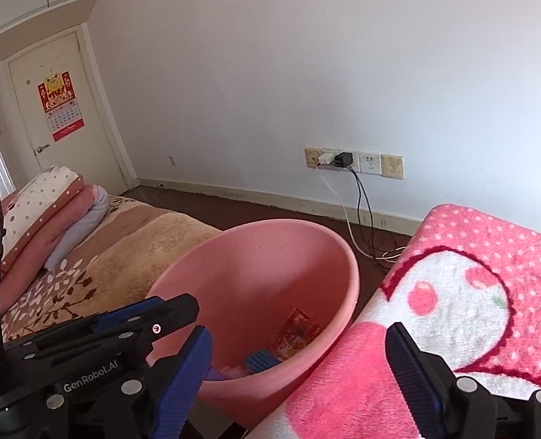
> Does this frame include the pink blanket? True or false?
true
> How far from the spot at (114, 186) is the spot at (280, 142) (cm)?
The distance separating the spot at (280, 142) and the spot at (114, 186) is roughly 233.4cm.
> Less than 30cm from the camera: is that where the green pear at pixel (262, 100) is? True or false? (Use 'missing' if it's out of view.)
missing
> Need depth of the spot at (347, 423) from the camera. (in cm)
The spot at (347, 423) lies at roughly 15.1cm from the camera.
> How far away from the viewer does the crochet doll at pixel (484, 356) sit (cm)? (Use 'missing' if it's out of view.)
missing
